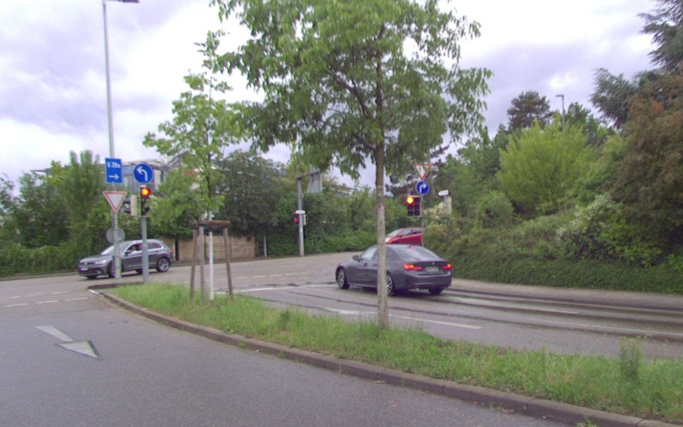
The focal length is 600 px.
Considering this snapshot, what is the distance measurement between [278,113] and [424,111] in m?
2.06

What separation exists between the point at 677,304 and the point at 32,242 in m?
44.3

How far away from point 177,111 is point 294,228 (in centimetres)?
3579

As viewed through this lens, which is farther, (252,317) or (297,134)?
(252,317)

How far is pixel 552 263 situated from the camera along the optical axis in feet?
57.8

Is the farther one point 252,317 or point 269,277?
point 269,277

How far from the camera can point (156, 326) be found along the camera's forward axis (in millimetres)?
11908

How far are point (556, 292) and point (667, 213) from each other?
11.9 ft

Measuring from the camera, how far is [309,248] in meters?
49.7

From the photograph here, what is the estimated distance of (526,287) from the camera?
18.0m

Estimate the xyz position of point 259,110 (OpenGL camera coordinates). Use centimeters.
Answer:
(-105, 131, -820)

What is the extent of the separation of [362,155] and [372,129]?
1.29 feet

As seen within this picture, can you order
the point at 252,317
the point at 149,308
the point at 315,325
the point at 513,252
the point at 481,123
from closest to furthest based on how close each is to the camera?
the point at 481,123, the point at 315,325, the point at 252,317, the point at 149,308, the point at 513,252

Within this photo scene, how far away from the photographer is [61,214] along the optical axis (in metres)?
45.9

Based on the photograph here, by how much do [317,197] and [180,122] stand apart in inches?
1453

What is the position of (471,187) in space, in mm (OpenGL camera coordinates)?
(16859, 3266, -76131)

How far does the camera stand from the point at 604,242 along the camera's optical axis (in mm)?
16221

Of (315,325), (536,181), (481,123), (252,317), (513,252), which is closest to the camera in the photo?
(481,123)

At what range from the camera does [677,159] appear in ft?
45.3

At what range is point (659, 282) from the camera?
1460 cm

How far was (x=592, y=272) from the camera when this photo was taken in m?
16.3

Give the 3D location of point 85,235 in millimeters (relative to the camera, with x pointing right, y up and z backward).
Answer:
(-16888, -1480, -42985)

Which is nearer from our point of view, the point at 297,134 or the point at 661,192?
the point at 297,134
